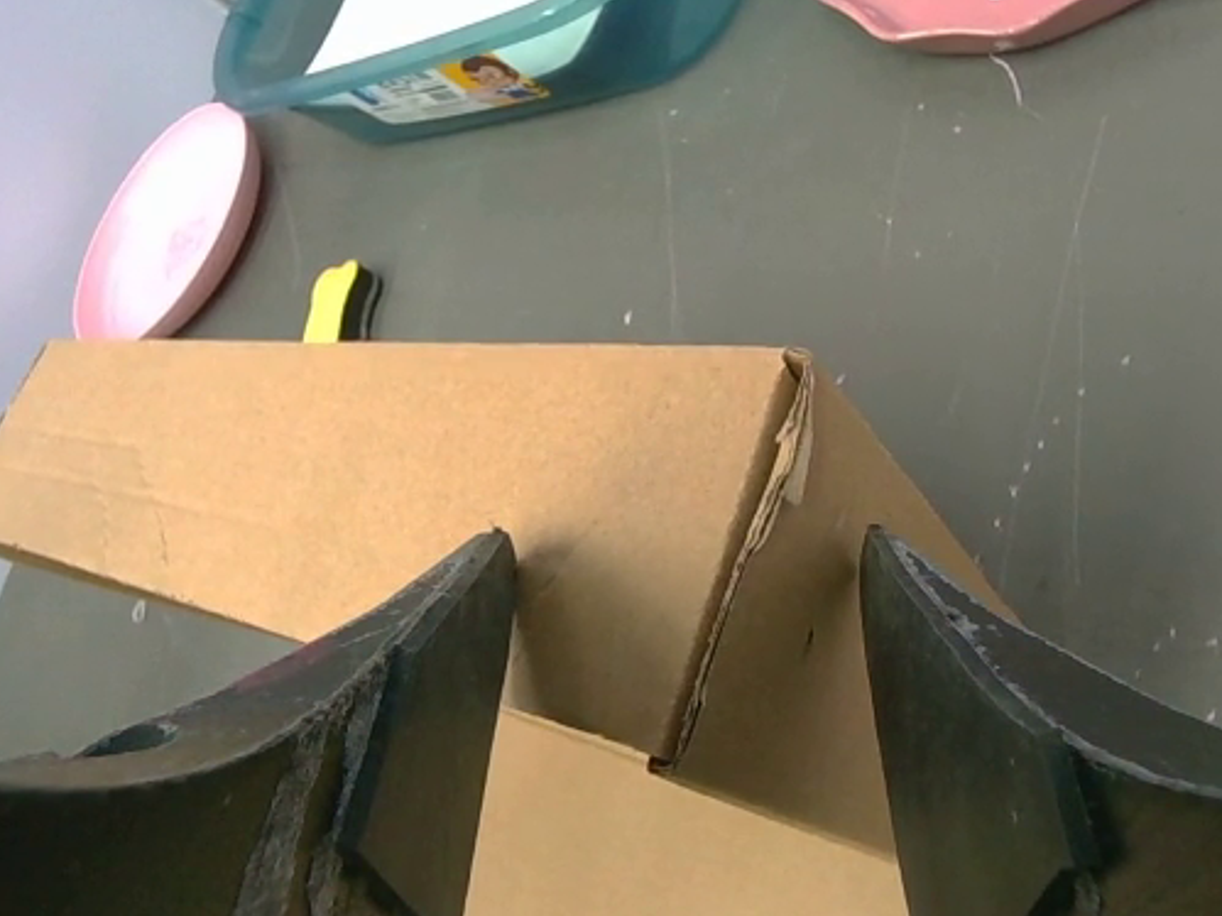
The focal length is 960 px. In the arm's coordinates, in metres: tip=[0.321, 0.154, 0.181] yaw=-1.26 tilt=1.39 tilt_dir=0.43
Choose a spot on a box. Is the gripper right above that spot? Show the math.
Box: pixel (684, 495)
Going straight down, the gripper lands at: (690, 554)
Offset right in the image ≈ 0.007 m
Offset up in the image ≈ 0.004 m
Image right, in the arm's axes = (cos(yaw), sin(yaw)) = (cos(-1.26), sin(-1.26)) = (0.306, -0.952)
Image up, in the arm's axes = (-sin(yaw), cos(yaw)) = (0.952, 0.306)
Move = offset right × image right + offset up × image up = 0.007 × (0.306, -0.952) + 0.004 × (0.952, 0.306) = (0.006, -0.005) m
New position = tip + move = (0.321, 0.154) + (0.006, -0.005) = (0.327, 0.149) m
Length of the move = √(0.006² + (-0.005)²) = 0.008 m
Lined up (within 0.02 m)? 0.008 < 0.02, so yes
